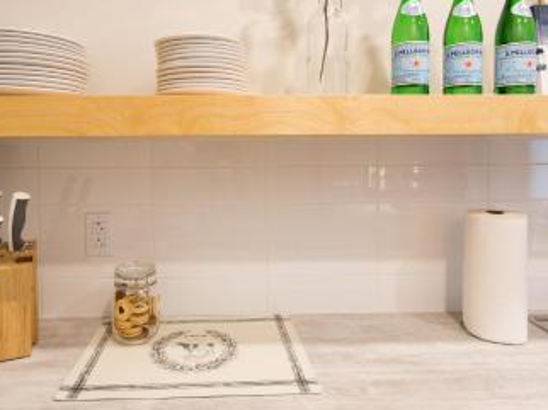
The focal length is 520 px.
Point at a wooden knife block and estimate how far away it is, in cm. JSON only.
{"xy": [11, 305], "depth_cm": 110.0}
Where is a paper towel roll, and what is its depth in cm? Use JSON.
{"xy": [496, 276], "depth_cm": 116.2}
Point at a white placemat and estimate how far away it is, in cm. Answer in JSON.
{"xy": [194, 361], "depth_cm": 110.1}
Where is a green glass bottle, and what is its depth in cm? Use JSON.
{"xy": [411, 43], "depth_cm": 112.8}
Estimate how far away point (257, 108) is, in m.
1.002
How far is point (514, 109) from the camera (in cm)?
101.8
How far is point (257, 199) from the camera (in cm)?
135.5
